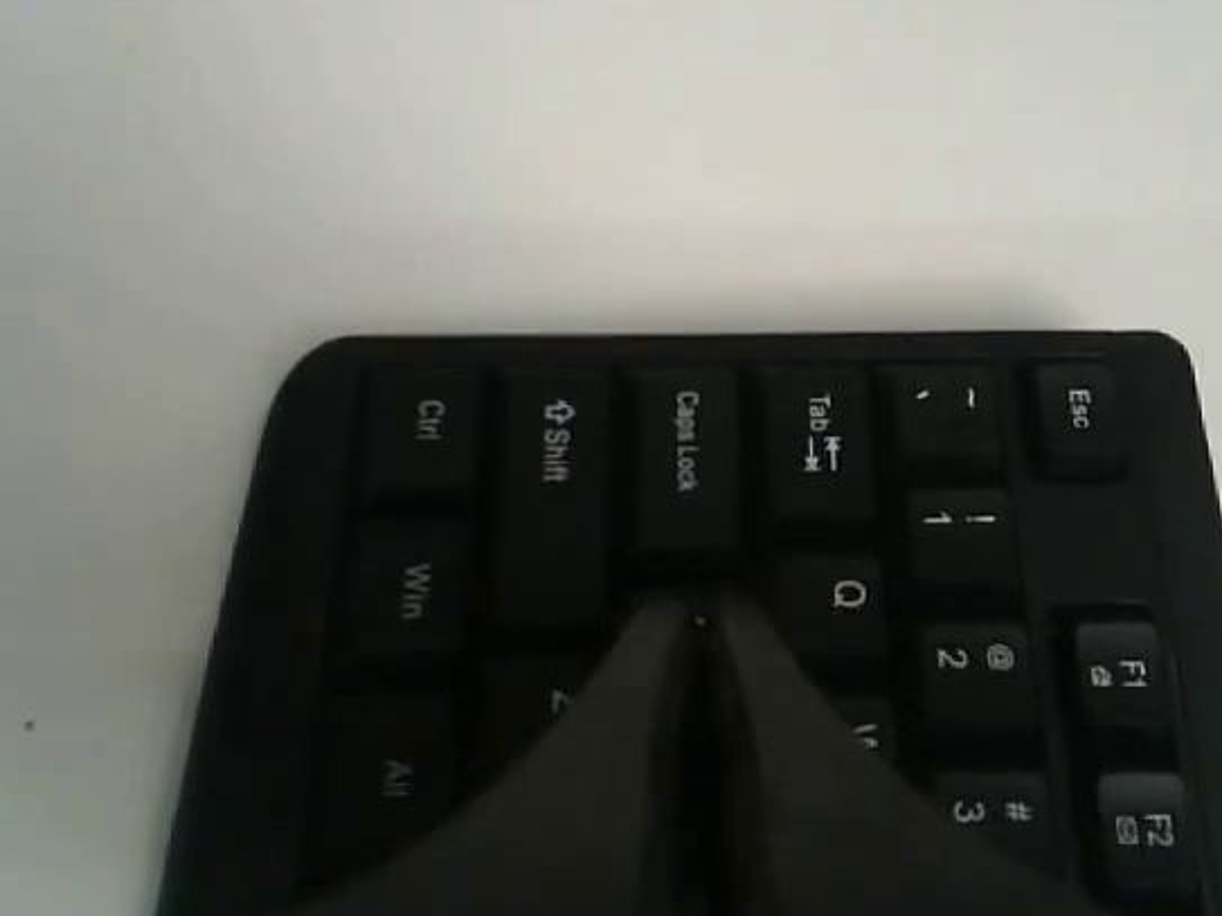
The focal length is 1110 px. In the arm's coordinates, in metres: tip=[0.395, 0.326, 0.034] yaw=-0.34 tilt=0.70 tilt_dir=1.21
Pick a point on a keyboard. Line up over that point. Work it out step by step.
Keyboard: at (971, 525)
Where the gripper would land: (682, 756)
Gap right in the picture ≈ 0.038 m
Gap up in the picture ≈ 0.030 m
Picture right, in the arm's axes = (cos(yaw), sin(yaw)) = (cos(-0.34), sin(-0.34)) = (0.943, -0.333)
Picture up, in the arm's axes = (-sin(yaw), cos(yaw)) = (0.333, 0.943)
Move = gap right × picture right + gap up × picture up = 0.038 × (0.943, -0.333) + 0.030 × (0.333, 0.943) = (0.046, 0.016) m
Target = tip + move = (0.395, 0.326) + (0.046, 0.016) = (0.441, 0.342) m
Length of the move = √(0.046² + 0.016²) = 0.049 m
Already lined up (within 0.02 m)? 0.049 ≥ 0.02, so no
